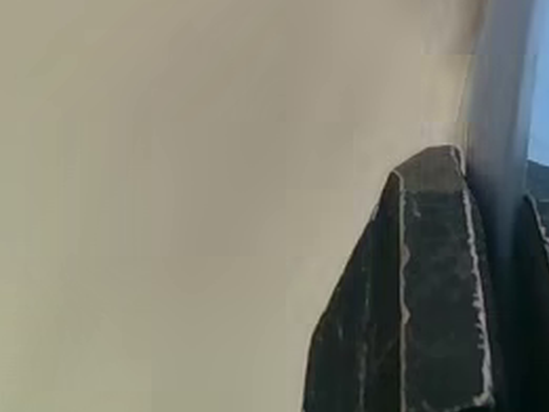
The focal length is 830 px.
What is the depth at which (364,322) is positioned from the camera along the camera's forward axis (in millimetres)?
68

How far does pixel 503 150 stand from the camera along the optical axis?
0.078 metres

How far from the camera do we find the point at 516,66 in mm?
78

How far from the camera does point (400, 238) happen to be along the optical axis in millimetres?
74

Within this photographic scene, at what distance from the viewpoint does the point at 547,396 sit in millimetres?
66

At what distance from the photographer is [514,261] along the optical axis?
0.078 meters

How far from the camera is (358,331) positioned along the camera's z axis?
6.8 cm
